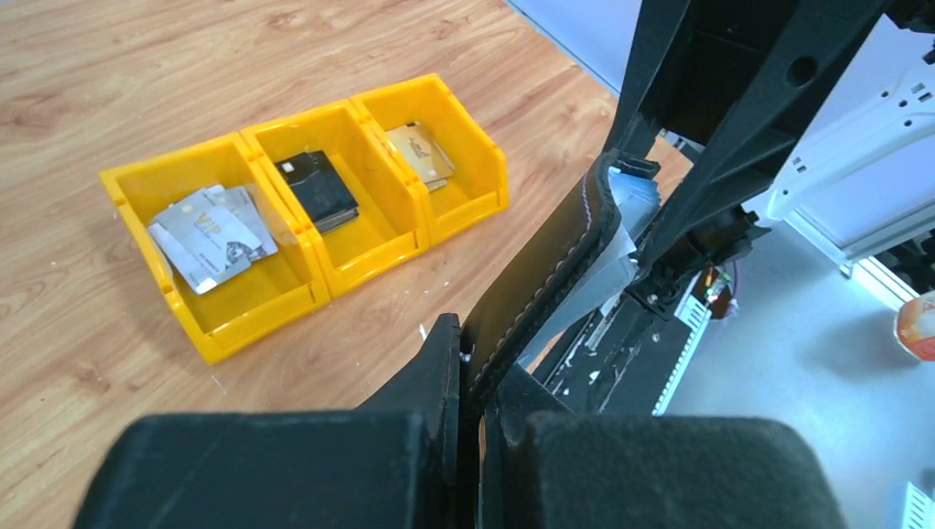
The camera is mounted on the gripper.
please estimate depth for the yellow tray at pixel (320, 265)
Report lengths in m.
0.439
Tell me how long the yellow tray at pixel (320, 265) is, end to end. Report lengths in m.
0.362
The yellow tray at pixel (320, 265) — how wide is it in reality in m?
0.183
